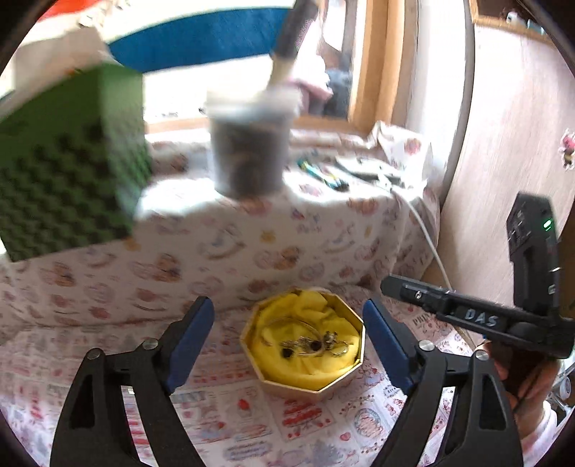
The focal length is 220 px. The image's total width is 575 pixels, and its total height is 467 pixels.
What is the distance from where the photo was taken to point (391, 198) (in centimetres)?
25.3

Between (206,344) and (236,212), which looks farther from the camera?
(206,344)

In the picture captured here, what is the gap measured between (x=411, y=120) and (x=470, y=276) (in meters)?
0.28

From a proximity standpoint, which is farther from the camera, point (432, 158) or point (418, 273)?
point (418, 273)

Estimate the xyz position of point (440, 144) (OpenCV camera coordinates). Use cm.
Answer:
(25.2, -15.5, 27.0)

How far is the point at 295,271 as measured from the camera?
270mm

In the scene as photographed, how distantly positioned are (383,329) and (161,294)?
0.729ft

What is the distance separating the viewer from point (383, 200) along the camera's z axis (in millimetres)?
248

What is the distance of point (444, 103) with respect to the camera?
0.24 metres

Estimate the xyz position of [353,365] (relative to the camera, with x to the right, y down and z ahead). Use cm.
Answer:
(6.3, 11.7, 17.4)

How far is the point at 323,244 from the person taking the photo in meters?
0.25

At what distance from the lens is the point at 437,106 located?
0.25 meters

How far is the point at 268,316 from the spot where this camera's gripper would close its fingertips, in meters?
0.11

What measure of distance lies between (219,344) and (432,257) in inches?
13.70

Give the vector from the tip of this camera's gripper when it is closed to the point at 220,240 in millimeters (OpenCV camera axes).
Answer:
(-61, -34, 72)

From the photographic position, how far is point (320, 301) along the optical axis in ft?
0.79

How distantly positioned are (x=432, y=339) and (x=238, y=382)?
0.909 ft

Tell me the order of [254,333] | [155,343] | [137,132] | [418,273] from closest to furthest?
[155,343] → [137,132] → [254,333] → [418,273]

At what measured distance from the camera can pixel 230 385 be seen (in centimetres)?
18.5

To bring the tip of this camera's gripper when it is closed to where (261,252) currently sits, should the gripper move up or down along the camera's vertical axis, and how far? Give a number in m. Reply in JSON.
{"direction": "up", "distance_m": 0.022}

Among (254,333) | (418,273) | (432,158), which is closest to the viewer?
(254,333)

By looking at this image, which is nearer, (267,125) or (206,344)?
(267,125)

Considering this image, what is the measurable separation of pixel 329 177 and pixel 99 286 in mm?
293

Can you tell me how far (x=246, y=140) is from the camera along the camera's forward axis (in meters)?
0.17

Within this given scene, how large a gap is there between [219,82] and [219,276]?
0.20 metres

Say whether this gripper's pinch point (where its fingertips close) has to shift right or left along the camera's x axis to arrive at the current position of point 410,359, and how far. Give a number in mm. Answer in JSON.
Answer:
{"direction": "right", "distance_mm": 46}

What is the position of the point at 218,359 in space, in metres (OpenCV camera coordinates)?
(-0.074, 0.131, 0.208)
